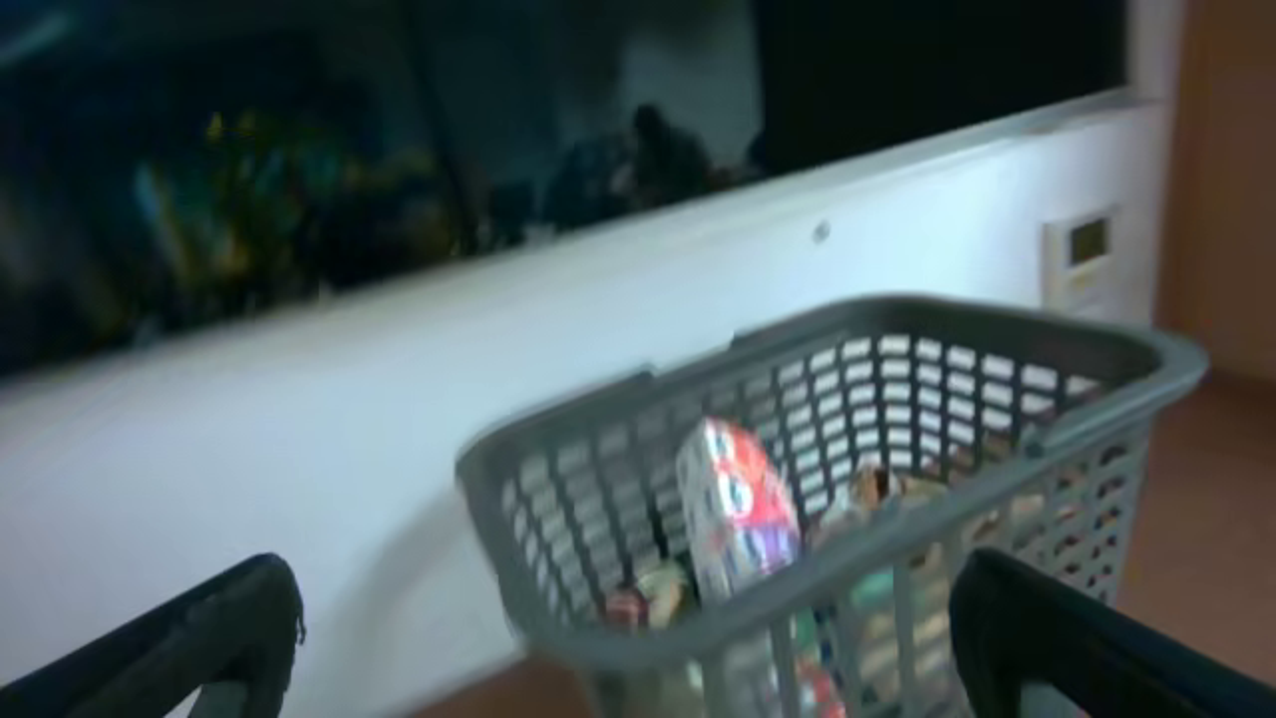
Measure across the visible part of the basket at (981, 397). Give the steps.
Real size: about 42.4 cm
Edges: (469, 507), (1135, 507)
Size in pixels = 1135 - 469 = 666 px
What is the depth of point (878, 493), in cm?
63.9
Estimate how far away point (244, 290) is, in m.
0.518
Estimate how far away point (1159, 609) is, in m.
0.538
